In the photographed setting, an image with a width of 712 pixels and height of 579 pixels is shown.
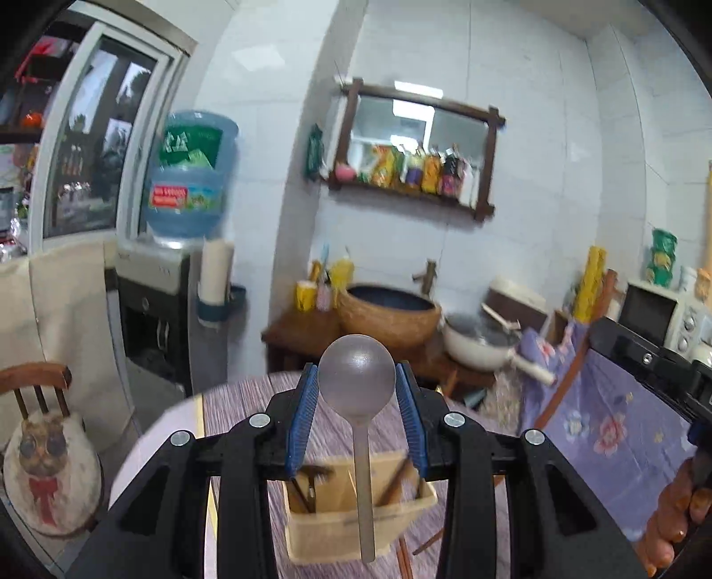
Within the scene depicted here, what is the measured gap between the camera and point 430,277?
110.6cm

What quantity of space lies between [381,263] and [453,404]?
73.3cm

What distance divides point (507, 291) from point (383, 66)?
1.195 metres

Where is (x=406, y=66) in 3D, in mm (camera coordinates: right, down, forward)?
(243, -1129, 951)

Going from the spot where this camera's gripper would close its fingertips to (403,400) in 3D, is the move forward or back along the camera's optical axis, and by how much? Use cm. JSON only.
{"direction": "back", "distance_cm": 2.9}

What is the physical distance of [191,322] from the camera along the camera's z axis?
0.676 m

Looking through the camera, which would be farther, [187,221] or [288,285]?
[288,285]

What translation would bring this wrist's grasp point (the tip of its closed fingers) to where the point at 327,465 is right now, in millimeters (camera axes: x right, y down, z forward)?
(-29, 131, 106)

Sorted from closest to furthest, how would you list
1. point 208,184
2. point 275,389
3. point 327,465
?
1. point 327,465
2. point 275,389
3. point 208,184

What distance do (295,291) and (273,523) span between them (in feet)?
3.050

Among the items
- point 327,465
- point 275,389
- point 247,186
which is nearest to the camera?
point 327,465

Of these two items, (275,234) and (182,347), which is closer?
(182,347)

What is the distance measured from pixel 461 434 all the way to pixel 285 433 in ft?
0.176

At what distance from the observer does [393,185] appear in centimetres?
104.3

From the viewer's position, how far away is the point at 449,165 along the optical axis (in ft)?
3.188

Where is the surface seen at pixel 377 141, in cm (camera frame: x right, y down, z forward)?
(9.0, -70.7, 107.9)

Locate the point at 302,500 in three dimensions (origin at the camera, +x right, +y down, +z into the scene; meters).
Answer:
(-0.055, 0.202, 0.215)

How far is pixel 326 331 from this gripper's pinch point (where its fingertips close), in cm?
82.8

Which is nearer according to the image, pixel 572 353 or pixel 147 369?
pixel 147 369

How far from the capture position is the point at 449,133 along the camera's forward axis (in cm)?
102.5

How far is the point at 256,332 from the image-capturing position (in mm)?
918

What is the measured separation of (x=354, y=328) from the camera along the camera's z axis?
0.879 m

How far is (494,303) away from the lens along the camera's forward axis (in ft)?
3.308

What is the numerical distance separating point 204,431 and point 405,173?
1.092 meters

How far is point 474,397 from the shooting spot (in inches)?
32.80

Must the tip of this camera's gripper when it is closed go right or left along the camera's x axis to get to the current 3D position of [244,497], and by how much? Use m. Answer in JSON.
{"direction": "left", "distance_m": 0.026}

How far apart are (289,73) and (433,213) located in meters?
0.828
